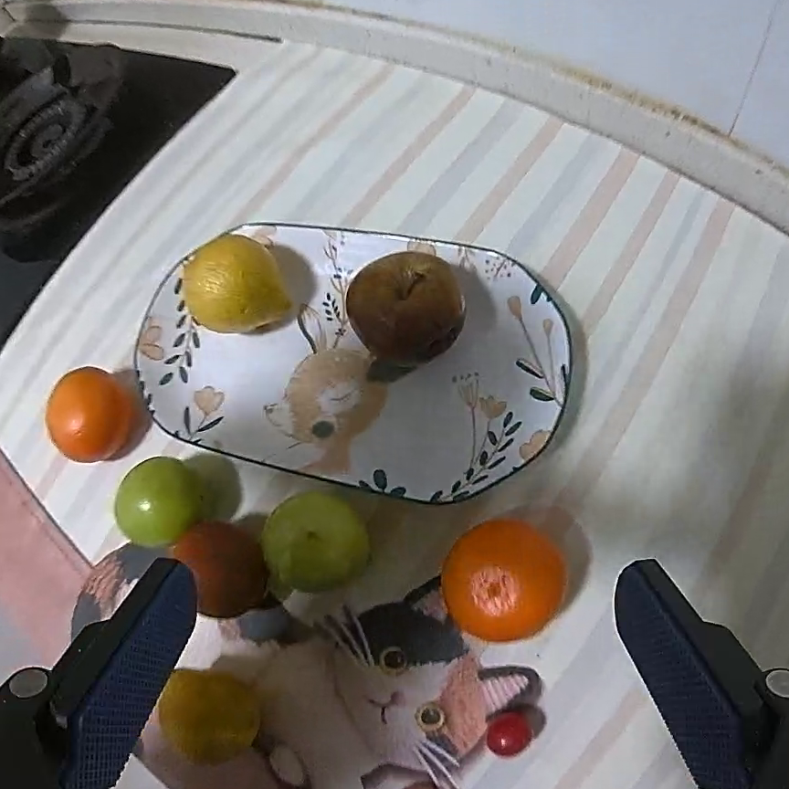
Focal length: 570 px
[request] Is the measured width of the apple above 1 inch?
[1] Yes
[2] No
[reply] [1]
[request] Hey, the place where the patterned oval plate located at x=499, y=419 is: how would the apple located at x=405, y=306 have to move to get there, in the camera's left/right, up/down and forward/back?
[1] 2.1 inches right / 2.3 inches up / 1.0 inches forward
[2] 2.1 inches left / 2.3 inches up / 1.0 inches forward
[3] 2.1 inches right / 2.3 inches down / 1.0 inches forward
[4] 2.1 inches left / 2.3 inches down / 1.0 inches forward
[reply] [3]
